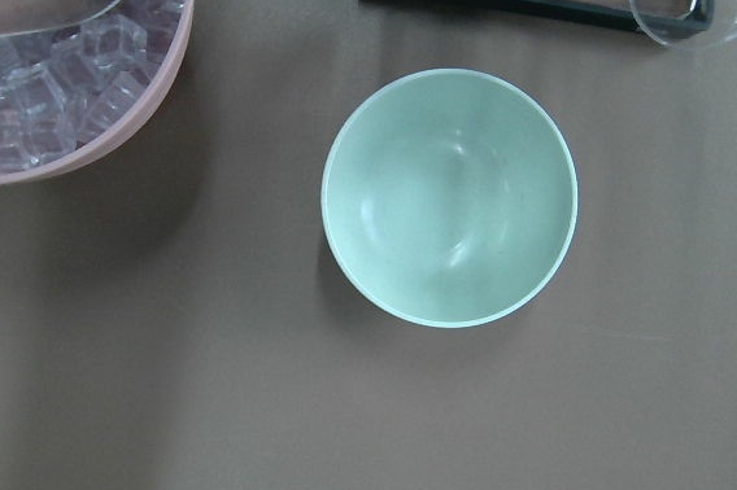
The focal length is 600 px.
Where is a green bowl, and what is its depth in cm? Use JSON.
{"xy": [449, 187], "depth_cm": 36.7}
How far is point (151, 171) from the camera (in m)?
0.363
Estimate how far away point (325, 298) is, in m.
0.371
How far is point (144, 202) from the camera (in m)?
0.363
